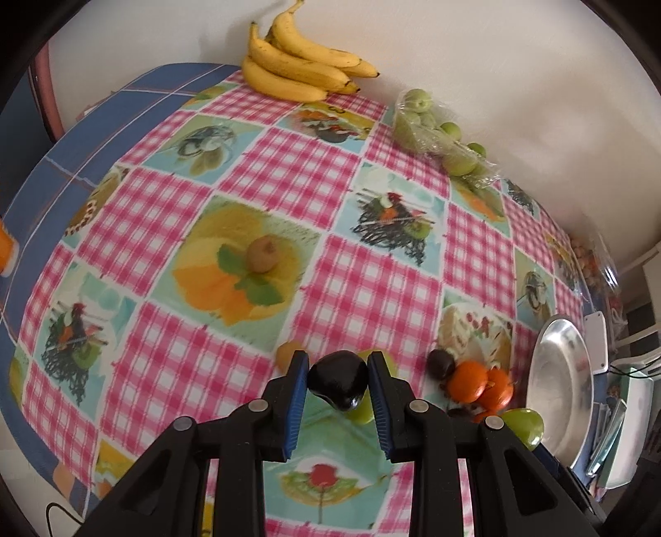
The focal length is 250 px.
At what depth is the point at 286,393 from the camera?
0.082 meters

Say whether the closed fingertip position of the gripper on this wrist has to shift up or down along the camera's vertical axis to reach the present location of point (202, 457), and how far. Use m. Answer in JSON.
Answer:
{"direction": "down", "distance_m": 0.017}

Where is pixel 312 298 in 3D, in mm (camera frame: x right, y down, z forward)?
(-18, 6, 200)

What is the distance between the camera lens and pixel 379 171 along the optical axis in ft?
0.891

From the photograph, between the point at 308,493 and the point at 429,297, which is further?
the point at 429,297

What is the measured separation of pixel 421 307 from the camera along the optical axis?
0.222m

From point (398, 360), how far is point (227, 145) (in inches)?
11.28

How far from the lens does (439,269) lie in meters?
0.243

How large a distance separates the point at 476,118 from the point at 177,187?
0.465 meters

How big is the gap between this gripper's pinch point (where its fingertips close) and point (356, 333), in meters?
0.071

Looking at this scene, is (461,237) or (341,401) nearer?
(341,401)

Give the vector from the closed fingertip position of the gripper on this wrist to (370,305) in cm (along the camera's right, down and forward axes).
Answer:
(3.0, -2.2, 8.0)

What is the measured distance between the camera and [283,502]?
13.5 cm

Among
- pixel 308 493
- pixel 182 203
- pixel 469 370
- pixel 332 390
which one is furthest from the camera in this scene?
pixel 182 203

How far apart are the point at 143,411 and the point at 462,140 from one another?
55.8 centimetres

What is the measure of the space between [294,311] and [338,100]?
13.92 inches

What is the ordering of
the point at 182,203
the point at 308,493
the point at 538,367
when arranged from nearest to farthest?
the point at 308,493 → the point at 182,203 → the point at 538,367

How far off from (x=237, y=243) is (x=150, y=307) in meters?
0.091

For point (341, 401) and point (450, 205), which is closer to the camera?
point (341, 401)

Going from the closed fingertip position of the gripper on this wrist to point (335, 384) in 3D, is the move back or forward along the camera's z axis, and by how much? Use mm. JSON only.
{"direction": "back", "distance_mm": 25}

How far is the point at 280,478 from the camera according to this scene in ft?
0.468

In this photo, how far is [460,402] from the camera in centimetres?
18.1

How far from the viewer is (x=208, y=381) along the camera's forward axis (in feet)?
0.516

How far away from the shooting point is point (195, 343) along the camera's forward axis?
16.4cm

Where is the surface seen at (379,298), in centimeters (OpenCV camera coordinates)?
(3.8, 0.7, 21.4)

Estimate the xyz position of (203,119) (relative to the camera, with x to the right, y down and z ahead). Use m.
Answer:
(-0.173, -0.226, 0.246)

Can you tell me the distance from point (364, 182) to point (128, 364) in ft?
0.936
